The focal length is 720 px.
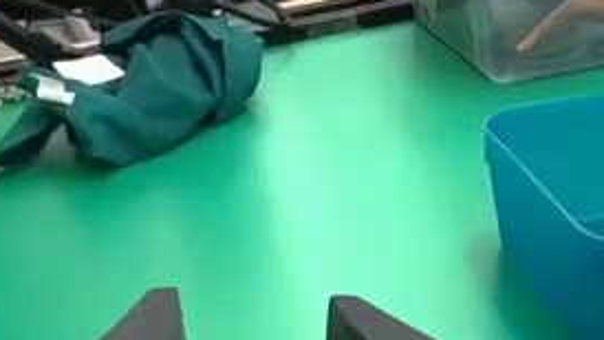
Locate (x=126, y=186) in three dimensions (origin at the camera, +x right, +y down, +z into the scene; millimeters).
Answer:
(-126, 12, 499)

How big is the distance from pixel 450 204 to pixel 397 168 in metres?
0.056

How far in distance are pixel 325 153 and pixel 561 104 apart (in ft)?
0.587

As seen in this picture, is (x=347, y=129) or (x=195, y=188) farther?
(x=347, y=129)

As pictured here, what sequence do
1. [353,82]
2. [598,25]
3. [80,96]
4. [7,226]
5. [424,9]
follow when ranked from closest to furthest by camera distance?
[7,226] → [80,96] → [598,25] → [353,82] → [424,9]

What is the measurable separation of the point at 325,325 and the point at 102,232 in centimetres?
17.5

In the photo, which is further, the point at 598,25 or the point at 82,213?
the point at 598,25

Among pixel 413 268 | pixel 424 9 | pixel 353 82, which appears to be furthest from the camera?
pixel 424 9

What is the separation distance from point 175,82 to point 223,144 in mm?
61

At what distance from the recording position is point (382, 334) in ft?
0.294

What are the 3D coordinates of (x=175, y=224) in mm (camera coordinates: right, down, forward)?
(-81, 34, 444)

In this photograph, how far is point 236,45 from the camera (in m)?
0.575

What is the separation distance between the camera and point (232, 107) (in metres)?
0.580

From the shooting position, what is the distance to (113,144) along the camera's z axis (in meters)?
0.517

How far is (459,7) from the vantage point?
1.992 ft

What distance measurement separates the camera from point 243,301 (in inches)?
14.49

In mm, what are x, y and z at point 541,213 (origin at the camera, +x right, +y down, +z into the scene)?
(95, 18, 307)

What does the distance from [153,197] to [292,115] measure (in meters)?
0.144

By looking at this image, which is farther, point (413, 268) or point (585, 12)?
point (585, 12)

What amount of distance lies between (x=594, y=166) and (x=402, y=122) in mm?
177

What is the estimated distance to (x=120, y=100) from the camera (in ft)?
1.735

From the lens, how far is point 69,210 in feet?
1.560

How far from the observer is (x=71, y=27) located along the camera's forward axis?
2.339 feet
